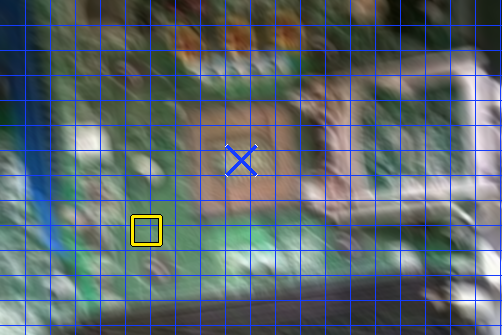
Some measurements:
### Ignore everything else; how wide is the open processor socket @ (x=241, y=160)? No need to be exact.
0.04 m.

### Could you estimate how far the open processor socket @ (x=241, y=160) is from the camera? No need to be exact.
0.22 m.

